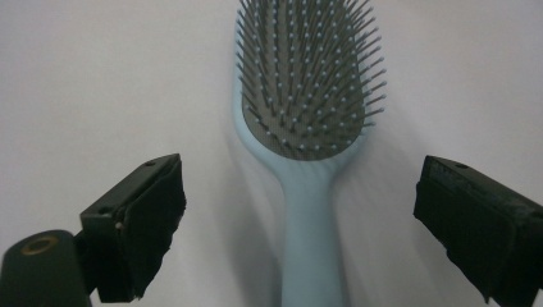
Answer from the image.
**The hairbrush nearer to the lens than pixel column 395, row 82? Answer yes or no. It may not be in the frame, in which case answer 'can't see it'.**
yes

